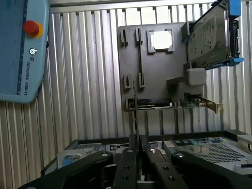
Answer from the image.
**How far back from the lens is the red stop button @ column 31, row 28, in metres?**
around 0.338 m

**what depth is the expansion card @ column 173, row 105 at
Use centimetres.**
around 32.9 cm

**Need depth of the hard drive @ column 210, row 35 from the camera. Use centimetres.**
around 28.7 cm

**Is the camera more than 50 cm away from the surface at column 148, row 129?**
no

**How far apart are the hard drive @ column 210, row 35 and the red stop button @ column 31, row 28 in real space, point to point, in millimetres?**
around 372 mm

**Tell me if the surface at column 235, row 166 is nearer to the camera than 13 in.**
yes

